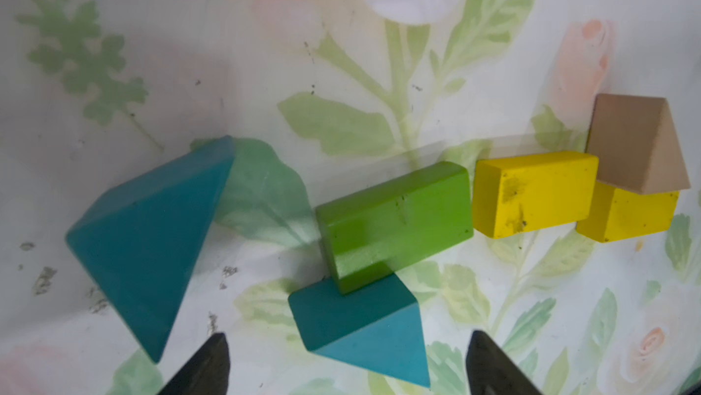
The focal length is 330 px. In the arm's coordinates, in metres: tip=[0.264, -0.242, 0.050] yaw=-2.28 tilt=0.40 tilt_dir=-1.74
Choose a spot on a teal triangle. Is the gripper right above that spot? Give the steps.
Teal triangle: at (361, 336)
Spot straight below the gripper: (324, 291)
Error right in the picture ~ 0.008 m
Error up in the picture ~ -0.008 m
Picture right, in the arm's axes = (cos(yaw), sin(yaw)) = (cos(-2.28), sin(-2.28)) = (-0.651, -0.759)
Picture up, in the arm's axes = (-sin(yaw), cos(yaw)) = (0.759, -0.651)
Move = error right * picture right + error up * picture up = 0.008 * (-0.651, -0.759) + (-0.008) * (0.759, -0.651) = (-0.011, -0.001) m
Goal = tip + move = (0.264, -0.242) + (-0.011, -0.001) = (0.253, -0.243) m
Length of the move = sqrt((-0.011)**2 + (-0.001)**2) = 0.011 m
Lined up (within 0.02 m)? 0.011 < 0.02, so yes
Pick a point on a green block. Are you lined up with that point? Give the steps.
Green block: at (395, 222)
Spot straight below the gripper: (324, 291)
Error right in the picture ~ 0.027 m
Error up in the picture ~ 0.022 m
Picture right, in the arm's axes = (cos(yaw), sin(yaw)) = (cos(-2.28), sin(-2.28)) = (-0.651, -0.759)
Picture up, in the arm's axes = (-sin(yaw), cos(yaw)) = (0.759, -0.651)
Move = error right * picture right + error up * picture up = 0.027 * (-0.651, -0.759) + 0.022 * (0.759, -0.651) = (-0.001, -0.035) m
Goal = tip + move = (0.264, -0.242) + (-0.001, -0.035) = (0.263, -0.277) m
Length of the move = sqrt((-0.001)**2 + (-0.035)**2) = 0.035 m
Lined up (within 0.02 m)? 0.035 >= 0.02, so no
